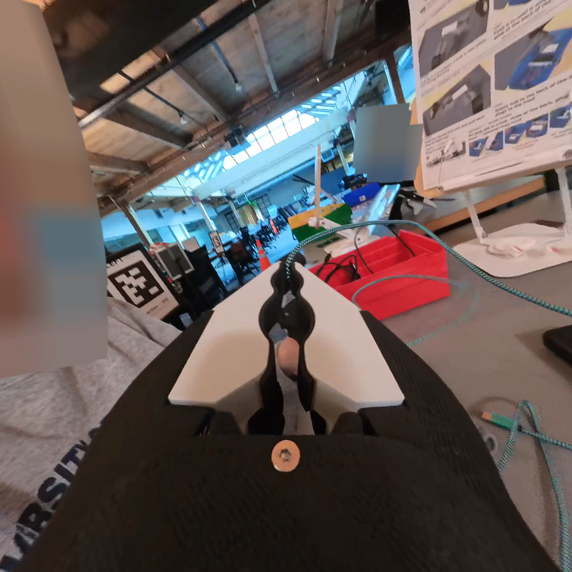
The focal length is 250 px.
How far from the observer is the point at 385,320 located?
47.6 centimetres

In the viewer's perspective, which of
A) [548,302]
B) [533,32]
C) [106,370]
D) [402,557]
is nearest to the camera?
[402,557]

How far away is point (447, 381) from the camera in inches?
12.01

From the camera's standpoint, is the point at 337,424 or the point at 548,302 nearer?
the point at 337,424

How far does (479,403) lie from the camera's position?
0.871 feet

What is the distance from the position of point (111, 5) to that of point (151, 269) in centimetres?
215.7

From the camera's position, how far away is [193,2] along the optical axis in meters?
1.679

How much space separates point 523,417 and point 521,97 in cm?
49.5

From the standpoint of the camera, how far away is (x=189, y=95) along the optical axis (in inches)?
171.65

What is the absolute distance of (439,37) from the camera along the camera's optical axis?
48.0 cm

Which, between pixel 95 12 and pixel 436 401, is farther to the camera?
pixel 95 12

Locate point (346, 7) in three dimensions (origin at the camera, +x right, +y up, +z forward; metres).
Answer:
(0.985, 4.566, 4.031)

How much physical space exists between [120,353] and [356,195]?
1.960 meters

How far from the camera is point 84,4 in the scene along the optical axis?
1756 mm

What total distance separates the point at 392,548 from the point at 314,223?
790 millimetres

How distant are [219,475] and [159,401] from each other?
27mm

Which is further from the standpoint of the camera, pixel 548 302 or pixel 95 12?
pixel 95 12

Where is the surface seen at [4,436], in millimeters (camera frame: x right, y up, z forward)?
(-217, -117, 191)

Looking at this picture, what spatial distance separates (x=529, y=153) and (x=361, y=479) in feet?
1.938

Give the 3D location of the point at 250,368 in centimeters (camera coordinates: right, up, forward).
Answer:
(-1.0, -2.5, 7.3)

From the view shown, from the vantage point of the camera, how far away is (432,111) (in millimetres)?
523

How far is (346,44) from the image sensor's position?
4997 mm

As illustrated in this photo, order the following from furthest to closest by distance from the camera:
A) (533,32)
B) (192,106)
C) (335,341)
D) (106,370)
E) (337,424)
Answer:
(192,106), (533,32), (106,370), (335,341), (337,424)
